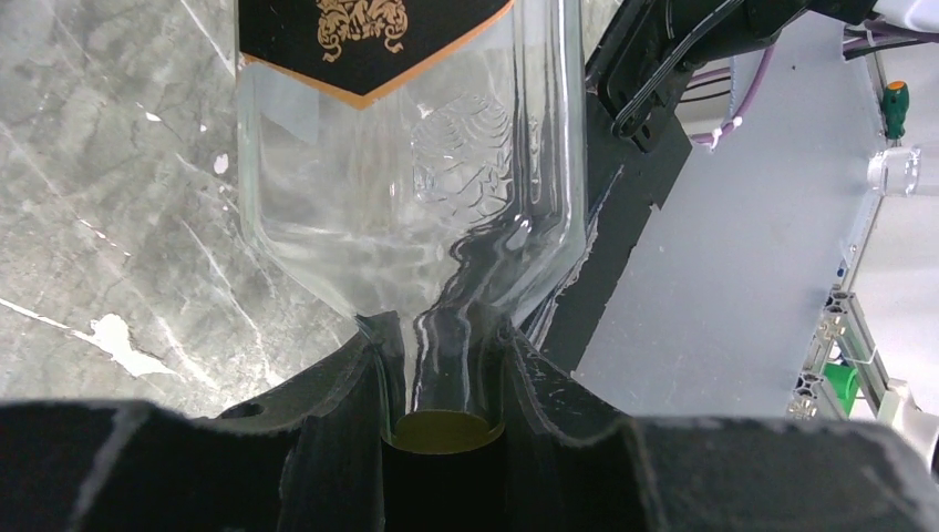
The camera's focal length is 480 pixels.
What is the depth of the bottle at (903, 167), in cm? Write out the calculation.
True size ≈ 6.5 cm
Edges: (903, 147), (903, 196)
Size in pixels = 196 − 147 = 49 px
Depth = focal length × true size ÷ size in pixels = 480 × 6.5 ÷ 49 = 63.7 cm
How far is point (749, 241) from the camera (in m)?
0.472
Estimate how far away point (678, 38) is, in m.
0.335
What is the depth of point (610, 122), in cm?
33.2
